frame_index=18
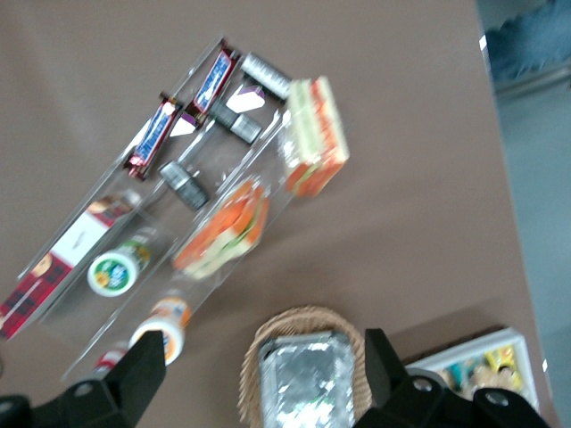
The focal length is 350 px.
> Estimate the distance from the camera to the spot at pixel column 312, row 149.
36.2 centimetres.
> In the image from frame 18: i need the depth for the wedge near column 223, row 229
36.8 centimetres.
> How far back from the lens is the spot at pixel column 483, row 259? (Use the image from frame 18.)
67.4 centimetres.
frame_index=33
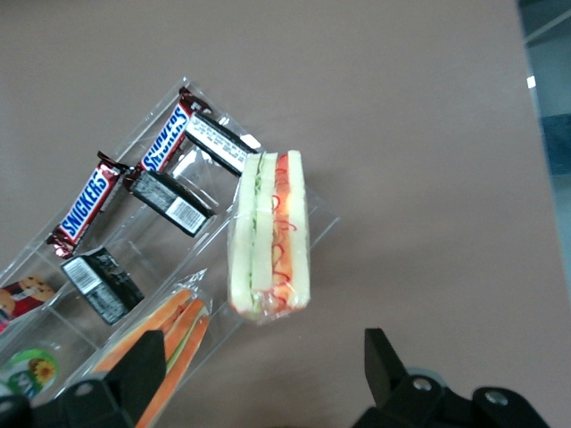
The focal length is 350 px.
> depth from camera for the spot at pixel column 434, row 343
48.5 centimetres.
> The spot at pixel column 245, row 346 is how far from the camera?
47.5 centimetres.
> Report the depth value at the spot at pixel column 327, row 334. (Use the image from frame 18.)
59.8 centimetres.
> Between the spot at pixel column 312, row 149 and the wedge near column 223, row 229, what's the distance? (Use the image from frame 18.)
12.7 centimetres.
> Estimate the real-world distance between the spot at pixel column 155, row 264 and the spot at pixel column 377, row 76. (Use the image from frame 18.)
51.0 centimetres.
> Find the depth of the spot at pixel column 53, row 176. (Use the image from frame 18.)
56.4 centimetres.
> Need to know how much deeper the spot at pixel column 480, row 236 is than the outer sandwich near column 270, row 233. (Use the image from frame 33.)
22.9 centimetres.
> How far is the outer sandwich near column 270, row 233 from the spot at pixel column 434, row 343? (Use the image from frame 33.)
36.4 centimetres.
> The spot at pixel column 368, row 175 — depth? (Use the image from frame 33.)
46.7 centimetres.
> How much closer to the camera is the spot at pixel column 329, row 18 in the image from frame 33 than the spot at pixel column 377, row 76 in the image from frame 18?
14.9 centimetres.
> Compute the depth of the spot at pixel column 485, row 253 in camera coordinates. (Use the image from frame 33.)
48.0 centimetres.
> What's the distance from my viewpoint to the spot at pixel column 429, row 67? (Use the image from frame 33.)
46.2 centimetres.
